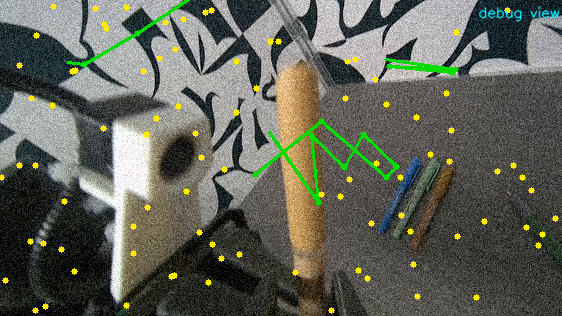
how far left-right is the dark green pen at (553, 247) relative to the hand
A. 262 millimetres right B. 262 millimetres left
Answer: A
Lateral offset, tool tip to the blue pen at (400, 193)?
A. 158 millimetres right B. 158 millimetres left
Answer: A
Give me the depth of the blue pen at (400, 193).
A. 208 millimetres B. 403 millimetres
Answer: B
